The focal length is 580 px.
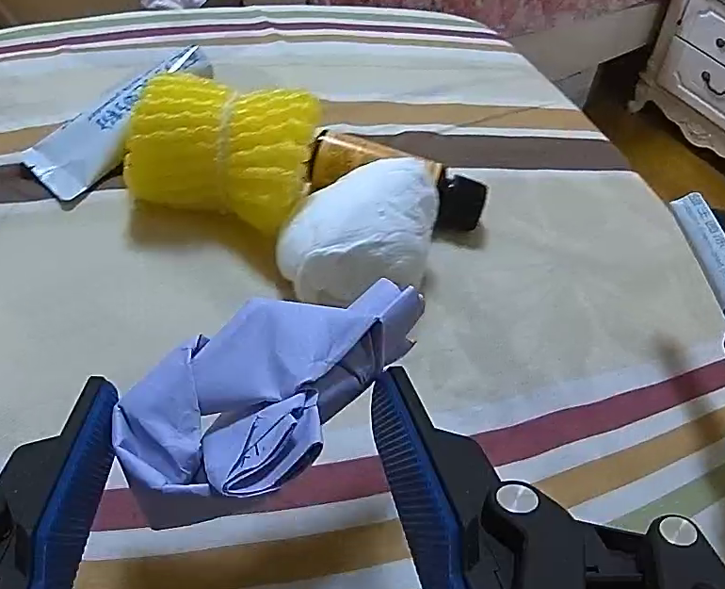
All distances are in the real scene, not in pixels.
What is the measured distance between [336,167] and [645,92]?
75.16 inches

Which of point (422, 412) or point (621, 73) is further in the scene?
point (621, 73)

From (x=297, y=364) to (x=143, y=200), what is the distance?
13.2cm

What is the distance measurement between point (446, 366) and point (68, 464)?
0.129m

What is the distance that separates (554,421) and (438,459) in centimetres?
10.3

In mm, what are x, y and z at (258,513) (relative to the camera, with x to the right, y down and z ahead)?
(-25, 58, 142)

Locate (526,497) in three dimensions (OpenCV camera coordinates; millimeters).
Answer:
(26, 31, 82)

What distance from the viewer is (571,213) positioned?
0.257m

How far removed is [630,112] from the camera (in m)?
1.772

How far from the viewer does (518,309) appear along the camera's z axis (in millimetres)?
209

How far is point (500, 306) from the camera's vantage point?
20.9 centimetres

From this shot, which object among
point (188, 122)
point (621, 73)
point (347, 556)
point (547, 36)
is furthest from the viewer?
point (621, 73)

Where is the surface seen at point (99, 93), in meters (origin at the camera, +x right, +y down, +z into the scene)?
(-0.130, -0.101, 0.255)

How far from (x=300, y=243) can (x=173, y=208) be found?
0.065 metres

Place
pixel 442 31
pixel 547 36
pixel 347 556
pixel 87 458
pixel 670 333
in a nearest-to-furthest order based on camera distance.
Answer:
pixel 87 458 < pixel 347 556 < pixel 670 333 < pixel 442 31 < pixel 547 36

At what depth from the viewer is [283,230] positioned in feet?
0.610

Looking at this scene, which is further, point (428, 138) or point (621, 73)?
point (621, 73)

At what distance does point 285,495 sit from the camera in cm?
14.7

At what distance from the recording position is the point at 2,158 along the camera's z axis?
210 millimetres

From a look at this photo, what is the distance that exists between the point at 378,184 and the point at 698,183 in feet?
5.823

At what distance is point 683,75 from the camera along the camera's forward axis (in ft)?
5.195

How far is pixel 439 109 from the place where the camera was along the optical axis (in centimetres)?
29.5

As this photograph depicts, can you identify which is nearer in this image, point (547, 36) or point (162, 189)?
point (162, 189)
